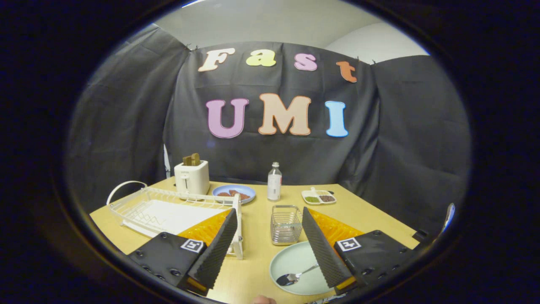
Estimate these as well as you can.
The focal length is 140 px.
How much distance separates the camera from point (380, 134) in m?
0.939

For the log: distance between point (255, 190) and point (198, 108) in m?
0.736

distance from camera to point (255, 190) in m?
0.756

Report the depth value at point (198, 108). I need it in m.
0.810

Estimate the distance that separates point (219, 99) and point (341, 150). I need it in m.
0.987

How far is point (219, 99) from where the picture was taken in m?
0.831

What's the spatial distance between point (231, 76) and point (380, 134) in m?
1.338

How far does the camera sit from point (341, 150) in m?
0.966

